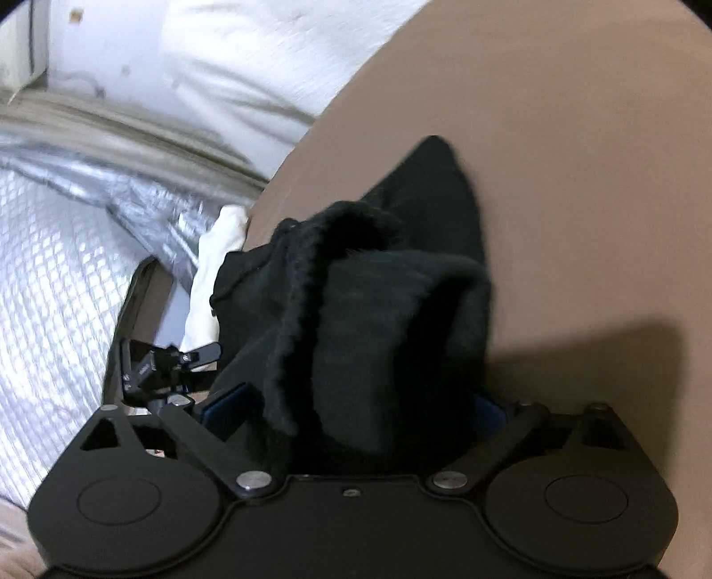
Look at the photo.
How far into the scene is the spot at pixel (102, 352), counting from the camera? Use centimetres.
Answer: 102.4cm
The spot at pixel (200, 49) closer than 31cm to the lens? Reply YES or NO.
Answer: NO
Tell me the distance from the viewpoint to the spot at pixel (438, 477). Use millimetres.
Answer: 60mm
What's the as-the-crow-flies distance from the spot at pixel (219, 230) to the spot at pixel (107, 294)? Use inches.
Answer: 29.9in
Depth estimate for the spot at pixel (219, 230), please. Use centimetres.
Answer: 74.5cm
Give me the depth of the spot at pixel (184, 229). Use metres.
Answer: 1.296m
